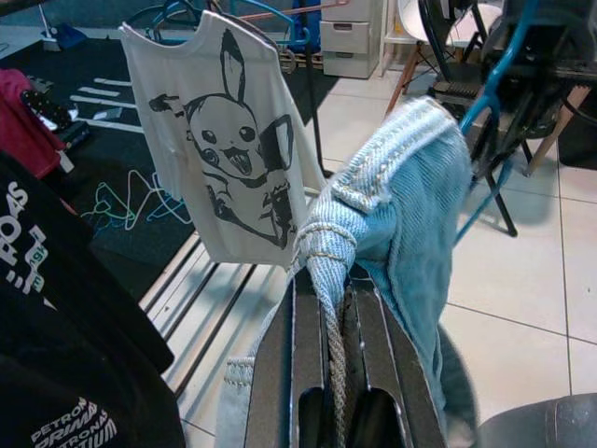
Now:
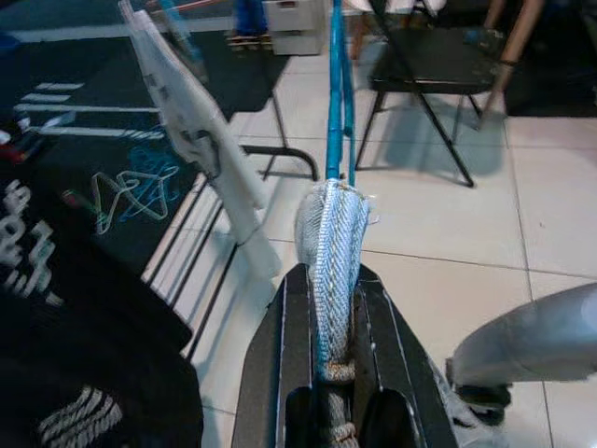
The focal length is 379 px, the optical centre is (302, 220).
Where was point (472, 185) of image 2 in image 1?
[514, 234]
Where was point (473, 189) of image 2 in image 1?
[515, 238]
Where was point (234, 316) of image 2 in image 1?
[243, 337]
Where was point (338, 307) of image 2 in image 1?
moved
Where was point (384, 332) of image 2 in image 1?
on the gripper
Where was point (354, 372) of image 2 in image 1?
on the gripper
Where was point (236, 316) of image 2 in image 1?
[245, 337]
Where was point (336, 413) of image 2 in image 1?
moved
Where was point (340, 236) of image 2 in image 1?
moved
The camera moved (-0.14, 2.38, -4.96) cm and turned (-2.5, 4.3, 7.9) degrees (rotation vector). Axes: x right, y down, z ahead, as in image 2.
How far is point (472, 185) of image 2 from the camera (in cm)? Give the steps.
Match in image 1: (514, 234)
Lens distortion: small
With the camera's turn undone = (514, 234) rotated by (2.5, -4.3, -7.9) degrees = (477, 191)
Shift in y = 191 - 185 = 6 px, too small to triangulate
Depth by eye ≈ 134.4 cm
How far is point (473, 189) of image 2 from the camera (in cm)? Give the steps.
Match in image 1: (515, 238)
Lens distortion: small
With the camera's turn undone = (515, 238) rotated by (2.5, -4.3, -7.9) degrees = (479, 195)
Shift in x = 479 - 473 = 6 px, too small to triangulate
Depth by eye ≈ 133.8 cm
